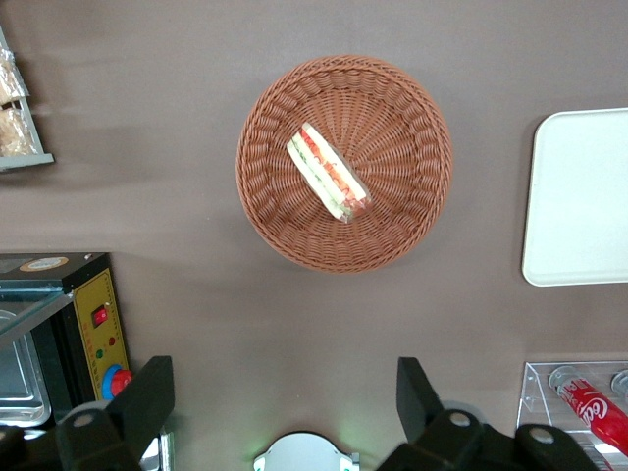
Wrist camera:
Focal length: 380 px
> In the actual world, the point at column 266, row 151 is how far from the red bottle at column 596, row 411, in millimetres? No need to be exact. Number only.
611
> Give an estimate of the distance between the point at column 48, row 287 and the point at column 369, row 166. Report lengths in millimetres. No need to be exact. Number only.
470
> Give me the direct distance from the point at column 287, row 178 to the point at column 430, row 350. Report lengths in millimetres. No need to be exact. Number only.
383
